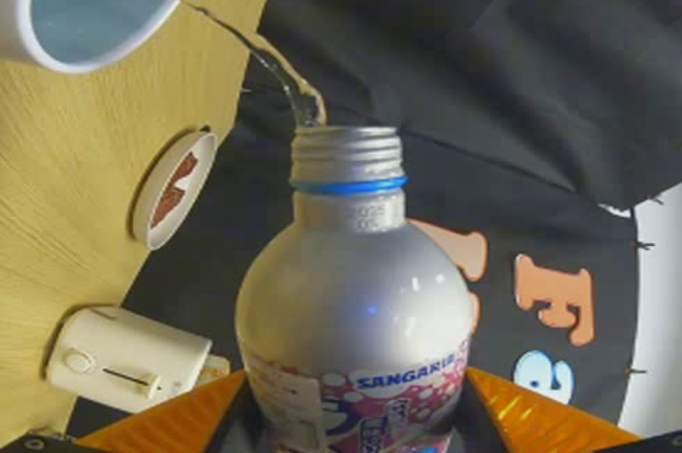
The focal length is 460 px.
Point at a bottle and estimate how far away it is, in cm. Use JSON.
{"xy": [355, 317], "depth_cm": 9.7}
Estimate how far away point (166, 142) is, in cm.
51.9
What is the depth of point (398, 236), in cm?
10.8
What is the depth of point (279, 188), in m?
0.975
